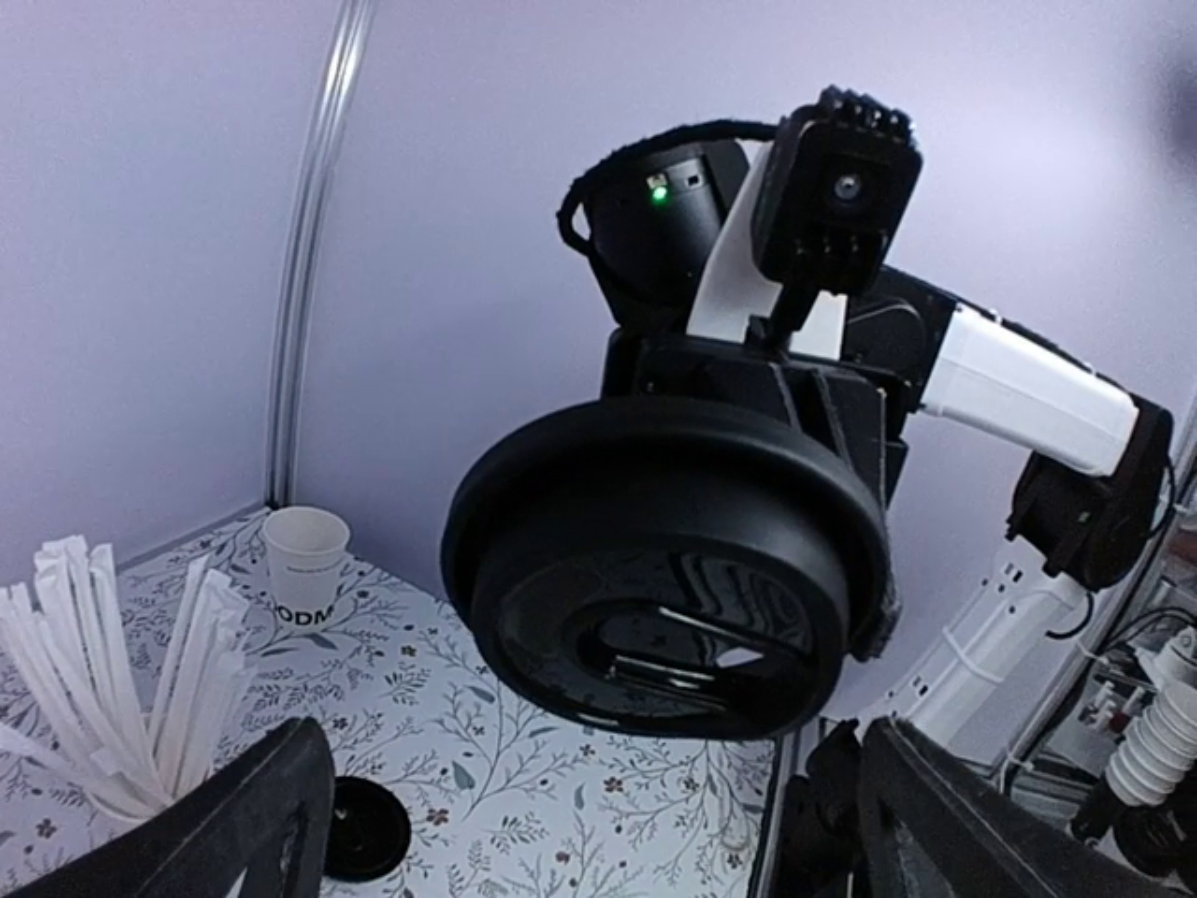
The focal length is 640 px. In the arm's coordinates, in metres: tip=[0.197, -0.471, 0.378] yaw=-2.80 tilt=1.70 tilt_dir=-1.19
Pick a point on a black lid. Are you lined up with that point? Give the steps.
Black lid: pixel (371, 827)
Going straight down, the gripper lands: below the picture
Error right in the picture ≈ -0.077 m
Error up in the picture ≈ 0.213 m
Picture right, in the arm's axes = (cos(yaw), sin(yaw)) = (cos(-2.80), sin(-2.80)) = (-0.942, -0.335)
Picture up, in the arm's axes = (-sin(yaw), cos(yaw)) = (0.335, -0.942)
Move = error right * picture right + error up * picture up = -0.077 * (-0.942, -0.335) + 0.213 * (0.335, -0.942) = (0.144, -0.175) m
New position = tip + move = (0.197, -0.471) + (0.144, -0.175) = (0.341, -0.646) m
Distance to move = sqrt(0.144^2 + (-0.175)^2) = 0.227 m
Lined up (within 0.02 m)? 0.227 >= 0.02, so no
